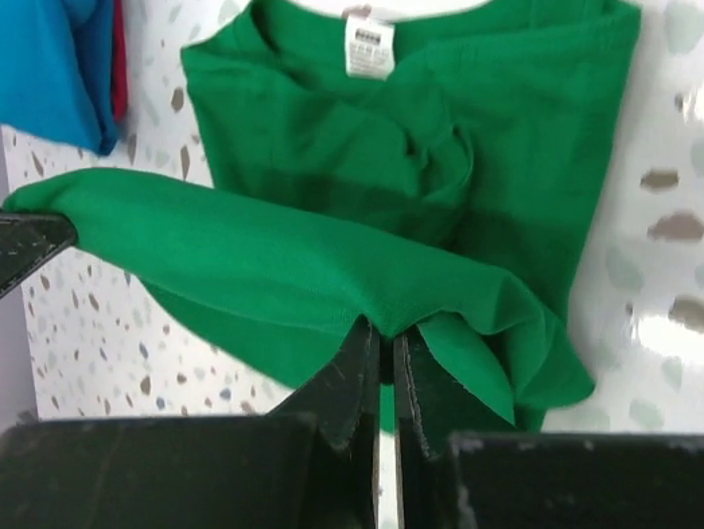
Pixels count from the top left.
- So how much further back is pixel [525, 172] than pixel [267, 279], then? Measure in cm.
= 6.6
- closer to camera: pixel [181, 271] or the shirt near [490, 147]?
= pixel [181, 271]
- From where this photo was taken, how far away is pixel [162, 3]? Measure in cm.
= 38.3
- Please compare pixel [427, 314] and pixel [691, 62] and say which is nearer to the camera.
= pixel [427, 314]
- Determine the distance from pixel [267, 279] to the shirt near [490, 147]. Measure in cm.
= 13.0
- distance from camera to pixel [409, 140]? Measure in cm.
= 26.3
